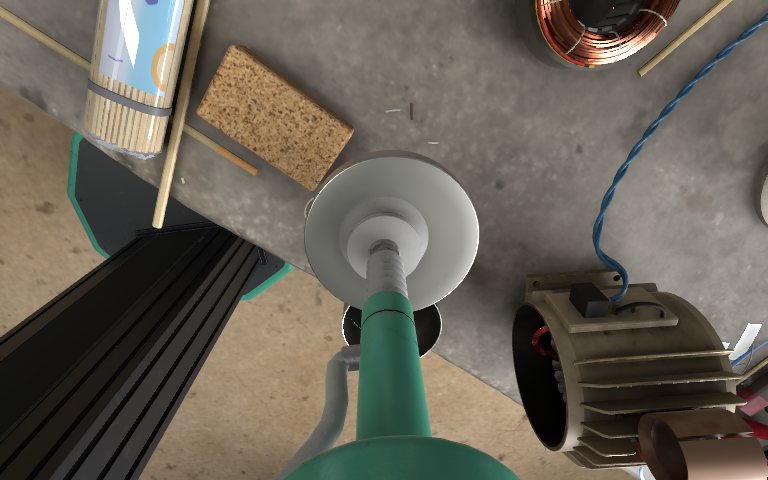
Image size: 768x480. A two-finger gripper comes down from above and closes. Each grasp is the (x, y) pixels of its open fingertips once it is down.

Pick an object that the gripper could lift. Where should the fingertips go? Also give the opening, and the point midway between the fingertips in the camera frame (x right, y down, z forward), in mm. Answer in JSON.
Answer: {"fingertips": [[257, 159], [308, 74]], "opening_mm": 85, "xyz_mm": [-87, -103, 325]}

